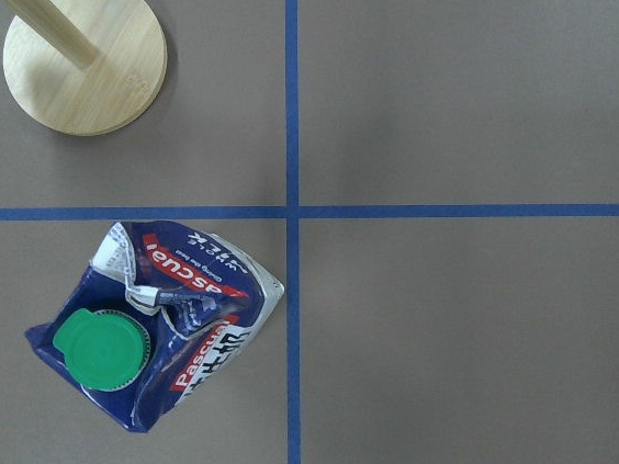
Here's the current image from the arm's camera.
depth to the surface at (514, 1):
42 centimeters
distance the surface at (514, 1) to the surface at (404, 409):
34 centimeters
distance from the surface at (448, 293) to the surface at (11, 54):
40 centimeters
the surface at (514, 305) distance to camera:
40 centimeters
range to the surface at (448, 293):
40 centimeters
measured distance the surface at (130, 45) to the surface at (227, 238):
17 centimeters
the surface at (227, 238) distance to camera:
41 centimeters
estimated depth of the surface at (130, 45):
41 centimeters
